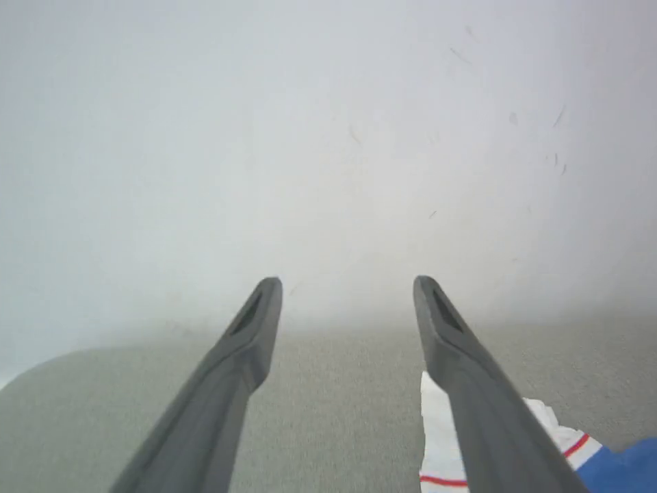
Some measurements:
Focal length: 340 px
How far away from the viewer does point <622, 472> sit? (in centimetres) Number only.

24.9

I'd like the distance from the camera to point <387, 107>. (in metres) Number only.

0.393

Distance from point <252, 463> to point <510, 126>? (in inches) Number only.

18.0

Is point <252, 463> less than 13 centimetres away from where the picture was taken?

no

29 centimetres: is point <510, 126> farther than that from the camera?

yes

